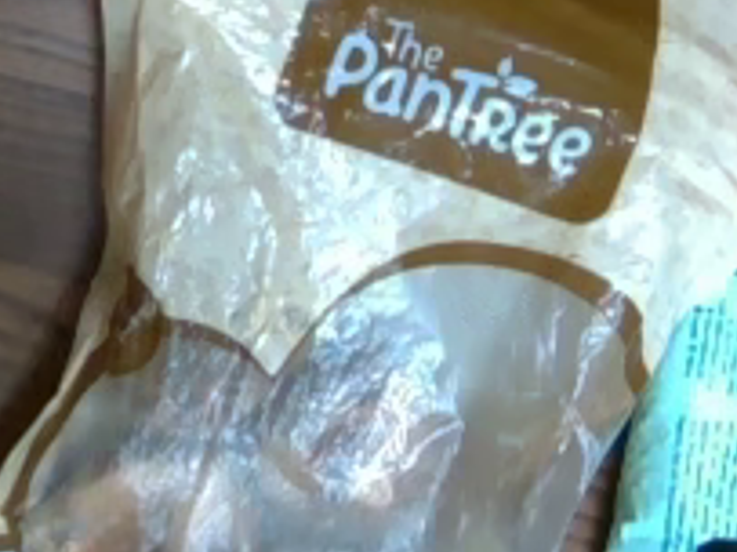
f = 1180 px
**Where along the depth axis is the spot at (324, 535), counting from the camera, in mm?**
253 mm

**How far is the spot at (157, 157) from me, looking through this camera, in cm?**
23.3 cm

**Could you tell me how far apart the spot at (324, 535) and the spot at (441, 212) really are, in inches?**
2.8 in

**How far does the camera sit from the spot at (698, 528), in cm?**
29.4 cm

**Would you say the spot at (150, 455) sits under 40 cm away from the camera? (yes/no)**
yes

